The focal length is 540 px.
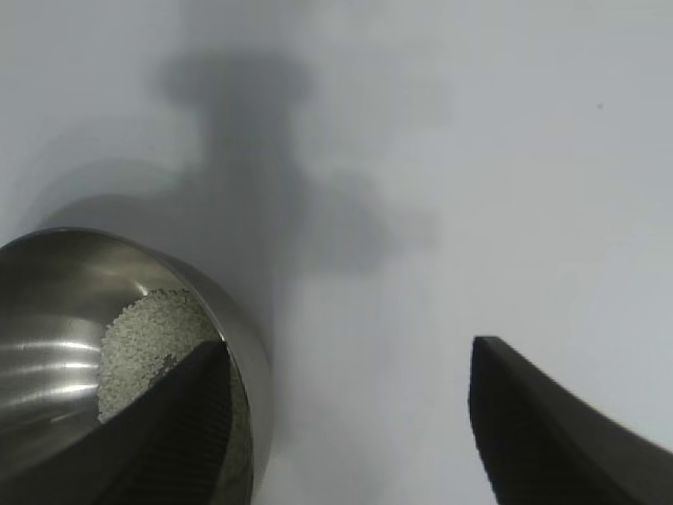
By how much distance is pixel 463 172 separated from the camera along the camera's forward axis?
0.994 ft

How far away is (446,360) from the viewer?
29.8cm

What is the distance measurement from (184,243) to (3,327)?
10.8 cm

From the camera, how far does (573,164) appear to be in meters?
0.288

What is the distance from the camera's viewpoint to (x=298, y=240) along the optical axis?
1.069 ft

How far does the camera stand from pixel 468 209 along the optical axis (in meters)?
0.301

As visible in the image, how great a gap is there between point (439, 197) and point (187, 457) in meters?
0.236

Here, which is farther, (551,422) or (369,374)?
(369,374)

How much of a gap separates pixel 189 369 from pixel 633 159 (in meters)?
0.262

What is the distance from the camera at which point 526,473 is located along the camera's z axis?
0.091 metres

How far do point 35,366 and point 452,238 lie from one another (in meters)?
0.254

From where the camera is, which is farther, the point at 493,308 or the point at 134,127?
the point at 134,127

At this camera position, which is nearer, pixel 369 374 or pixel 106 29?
pixel 369 374

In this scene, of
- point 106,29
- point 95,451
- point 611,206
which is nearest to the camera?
point 95,451

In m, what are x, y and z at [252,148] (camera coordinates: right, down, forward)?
(-0.054, -0.058, 0.338)

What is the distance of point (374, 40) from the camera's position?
1.057ft

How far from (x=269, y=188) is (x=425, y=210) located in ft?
0.317

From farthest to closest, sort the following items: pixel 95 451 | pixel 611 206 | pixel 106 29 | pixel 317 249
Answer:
pixel 106 29 > pixel 317 249 > pixel 611 206 > pixel 95 451

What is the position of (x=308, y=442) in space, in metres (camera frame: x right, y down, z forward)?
(-0.018, 0.117, 0.314)

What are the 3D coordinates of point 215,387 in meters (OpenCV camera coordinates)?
(-0.025, 0.029, 0.107)

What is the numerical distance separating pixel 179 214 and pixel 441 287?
172 mm

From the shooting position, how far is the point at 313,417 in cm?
31.5

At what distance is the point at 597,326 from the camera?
11.02 inches
